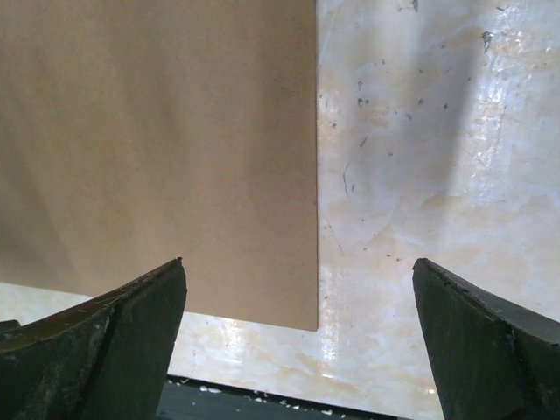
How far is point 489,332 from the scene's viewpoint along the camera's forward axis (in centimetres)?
8.3

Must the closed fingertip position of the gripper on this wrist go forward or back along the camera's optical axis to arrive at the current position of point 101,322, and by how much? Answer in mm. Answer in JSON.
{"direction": "back", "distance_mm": 59}

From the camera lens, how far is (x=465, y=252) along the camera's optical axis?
18.0cm

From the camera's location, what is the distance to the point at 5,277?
0.297m

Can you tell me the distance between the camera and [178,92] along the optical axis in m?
0.179

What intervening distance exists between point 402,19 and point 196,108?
0.098 meters

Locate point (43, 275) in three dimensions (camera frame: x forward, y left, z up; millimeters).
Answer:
(282, 169, -47)

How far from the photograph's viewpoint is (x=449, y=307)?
0.108 m

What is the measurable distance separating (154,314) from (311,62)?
0.112 metres

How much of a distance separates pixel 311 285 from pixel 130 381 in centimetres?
12.8

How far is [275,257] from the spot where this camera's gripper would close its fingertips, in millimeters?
66

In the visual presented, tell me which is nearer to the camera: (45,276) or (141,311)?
(141,311)

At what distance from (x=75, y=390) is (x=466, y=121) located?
0.156 metres

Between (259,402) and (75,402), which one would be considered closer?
(75,402)

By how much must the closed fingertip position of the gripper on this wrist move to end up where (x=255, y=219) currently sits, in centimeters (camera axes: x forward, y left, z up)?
(5.5, 2.1, 1.7)

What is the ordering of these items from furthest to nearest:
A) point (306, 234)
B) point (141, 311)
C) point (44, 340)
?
point (306, 234) > point (141, 311) > point (44, 340)

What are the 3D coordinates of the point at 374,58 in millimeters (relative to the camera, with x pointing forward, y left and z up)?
(148, -38, 60)

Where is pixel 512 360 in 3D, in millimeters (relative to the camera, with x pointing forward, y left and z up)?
(74, -48, -31)

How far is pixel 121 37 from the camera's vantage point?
0.173 metres

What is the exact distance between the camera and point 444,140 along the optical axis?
0.512ft

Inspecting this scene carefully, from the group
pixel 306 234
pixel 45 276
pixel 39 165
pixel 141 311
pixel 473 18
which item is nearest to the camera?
pixel 141 311

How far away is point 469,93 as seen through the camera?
0.144 m

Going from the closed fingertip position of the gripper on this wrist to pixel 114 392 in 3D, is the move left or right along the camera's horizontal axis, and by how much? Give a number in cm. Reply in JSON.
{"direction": "left", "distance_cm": 4.8}

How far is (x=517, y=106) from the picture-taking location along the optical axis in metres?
0.141

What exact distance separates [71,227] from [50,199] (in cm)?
2.0

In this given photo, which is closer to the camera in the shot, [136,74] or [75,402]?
[75,402]
